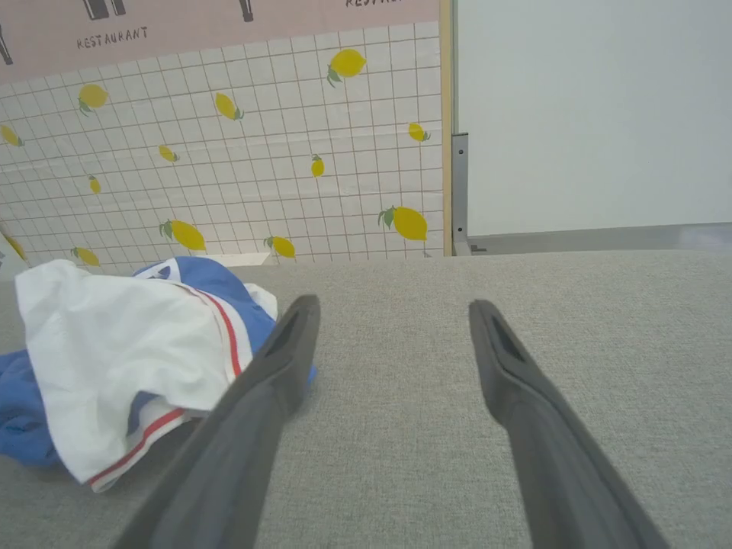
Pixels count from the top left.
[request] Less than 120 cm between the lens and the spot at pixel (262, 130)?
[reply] Yep.
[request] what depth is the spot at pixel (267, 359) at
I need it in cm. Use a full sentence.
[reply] Relative to the camera, the spot at pixel (267, 359) sits at a depth of 8.4 cm.
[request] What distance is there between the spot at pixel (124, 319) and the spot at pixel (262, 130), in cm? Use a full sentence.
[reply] The spot at pixel (124, 319) and the spot at pixel (262, 130) sit about 71.6 cm from each other.
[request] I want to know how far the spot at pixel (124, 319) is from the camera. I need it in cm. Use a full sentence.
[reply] The spot at pixel (124, 319) lies at roughly 22.0 cm from the camera.
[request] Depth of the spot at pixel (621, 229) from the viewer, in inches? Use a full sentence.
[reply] Along the camera's viewing axis, the spot at pixel (621, 229) is 40.6 in out.
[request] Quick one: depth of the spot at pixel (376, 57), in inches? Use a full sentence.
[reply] In camera coordinates, the spot at pixel (376, 57) has a depth of 29.1 in.
